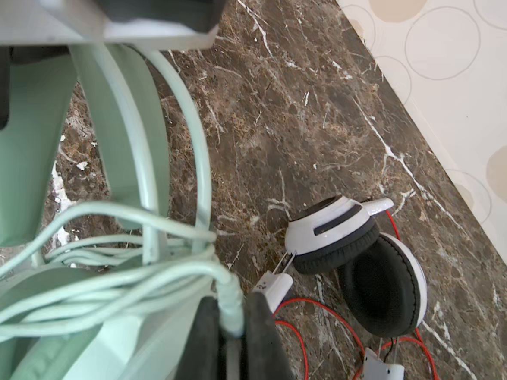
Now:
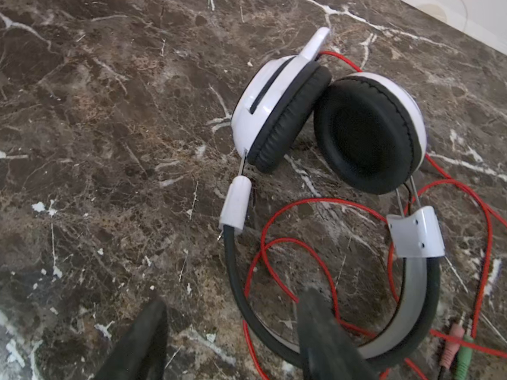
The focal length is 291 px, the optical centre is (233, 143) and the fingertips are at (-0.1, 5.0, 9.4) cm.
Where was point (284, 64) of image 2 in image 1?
[352, 210]
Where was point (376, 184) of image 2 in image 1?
[371, 326]
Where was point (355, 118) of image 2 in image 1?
[380, 271]
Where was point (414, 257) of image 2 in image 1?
out of view
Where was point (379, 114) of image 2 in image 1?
[400, 286]
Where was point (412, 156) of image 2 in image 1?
[408, 327]
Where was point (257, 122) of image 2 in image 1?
[316, 243]
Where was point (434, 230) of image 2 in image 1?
out of view
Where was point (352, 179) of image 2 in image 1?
[354, 306]
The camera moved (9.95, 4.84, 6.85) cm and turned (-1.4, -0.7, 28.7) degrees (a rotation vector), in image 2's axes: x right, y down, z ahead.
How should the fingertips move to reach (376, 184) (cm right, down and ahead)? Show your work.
Same point in image 1: (371, 326)
Lens distortion: small, but non-square pixels can throw off triangulation
Depth by eye ~ 24.8 cm
Right of the camera ~ 12.2 cm
Down from the camera ~ 3.3 cm
From the fingertips = (right, down, depth) - fingertips = (12.2, 3.3, 24.8) - (-0.1, 5.0, 9.4) = (12.3, -1.7, 15.4) cm
Is that point where the fingertips would close? no
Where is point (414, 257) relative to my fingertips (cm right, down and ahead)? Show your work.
Same point in image 1: out of view, so can't triangulate
Depth by eye ~ 23.4 cm
Right of the camera ~ 14.6 cm
Down from the camera ~ 8.6 cm
From the fingertips = (right, down, depth) - fingertips = (14.6, 8.6, 23.4) - (-0.1, 5.0, 9.4) = (14.7, 3.6, 14.0) cm
Is that point where the fingertips would close? no
